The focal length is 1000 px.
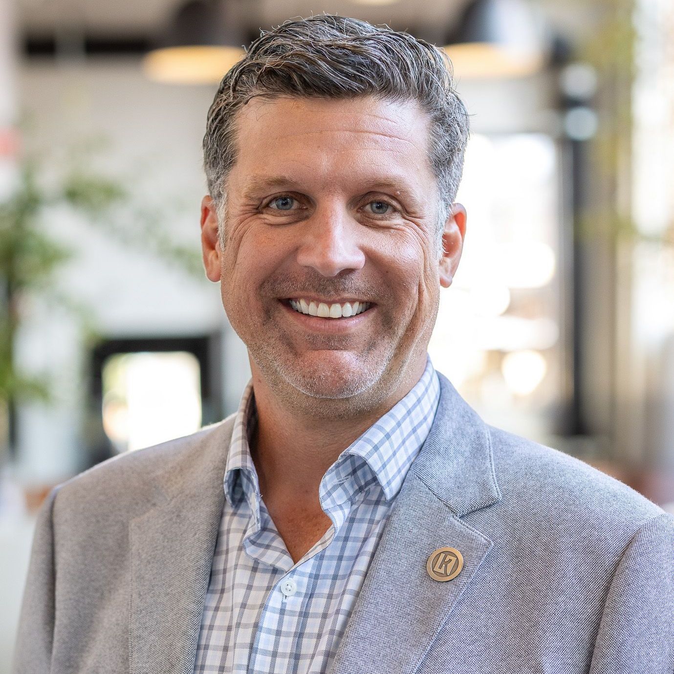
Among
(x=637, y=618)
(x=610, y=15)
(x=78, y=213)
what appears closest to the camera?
(x=637, y=618)

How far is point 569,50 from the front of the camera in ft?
22.9

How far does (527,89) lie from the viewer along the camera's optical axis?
7109 mm

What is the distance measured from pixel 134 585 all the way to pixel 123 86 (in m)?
6.48

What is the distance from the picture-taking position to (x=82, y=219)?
705 cm

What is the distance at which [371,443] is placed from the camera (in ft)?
4.22

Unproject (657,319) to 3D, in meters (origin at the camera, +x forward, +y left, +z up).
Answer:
(6.22, -2.00, 0.11)

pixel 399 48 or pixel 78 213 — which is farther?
pixel 78 213

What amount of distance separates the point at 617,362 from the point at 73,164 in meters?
3.76

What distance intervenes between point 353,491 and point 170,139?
6396 mm

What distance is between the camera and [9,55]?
586cm

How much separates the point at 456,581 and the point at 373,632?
11cm

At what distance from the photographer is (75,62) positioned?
24.0 ft

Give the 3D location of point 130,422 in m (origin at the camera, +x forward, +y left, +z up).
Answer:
(7.09, 1.47, -0.61)

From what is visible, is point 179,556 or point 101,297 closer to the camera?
point 179,556

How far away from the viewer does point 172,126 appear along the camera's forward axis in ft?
24.1

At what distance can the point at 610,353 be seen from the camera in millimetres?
6801

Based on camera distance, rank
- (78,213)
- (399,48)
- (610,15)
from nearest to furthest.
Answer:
(399,48), (78,213), (610,15)

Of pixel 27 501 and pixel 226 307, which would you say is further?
pixel 27 501

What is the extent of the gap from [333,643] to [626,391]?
5.66 m

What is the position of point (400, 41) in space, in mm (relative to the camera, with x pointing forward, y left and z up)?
(1289, -82, 383)

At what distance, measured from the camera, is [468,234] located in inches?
270

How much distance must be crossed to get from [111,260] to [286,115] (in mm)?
6234
